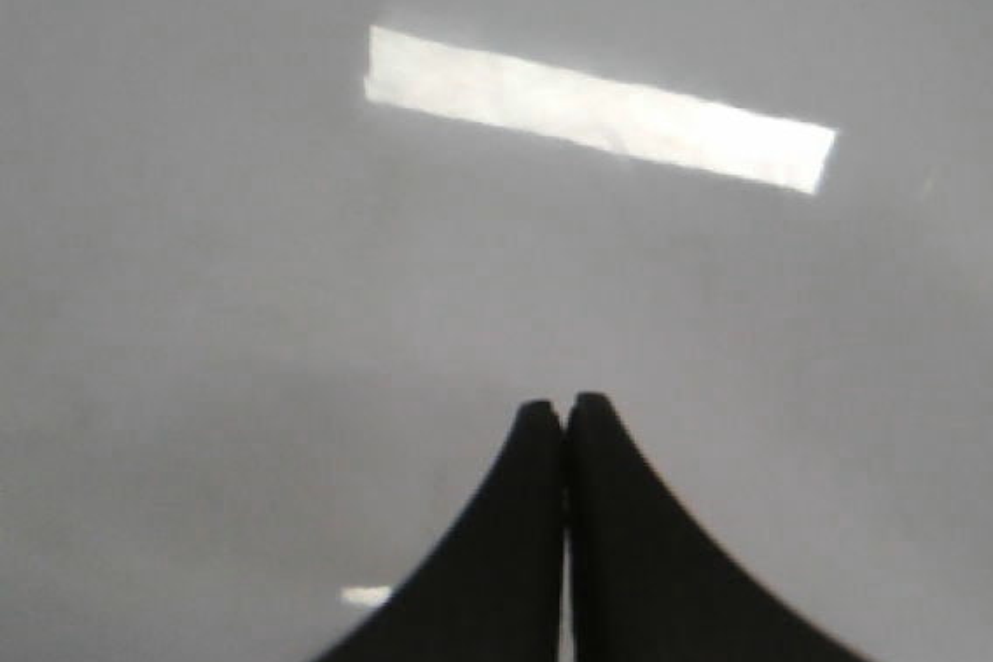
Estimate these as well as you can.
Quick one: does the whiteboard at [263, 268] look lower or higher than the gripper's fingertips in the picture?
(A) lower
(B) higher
(B)
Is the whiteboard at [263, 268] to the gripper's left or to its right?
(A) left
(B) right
(A)
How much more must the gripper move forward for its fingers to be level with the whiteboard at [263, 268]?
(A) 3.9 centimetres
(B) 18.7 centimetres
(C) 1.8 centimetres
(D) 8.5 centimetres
(D)
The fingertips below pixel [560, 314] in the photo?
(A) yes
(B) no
(A)
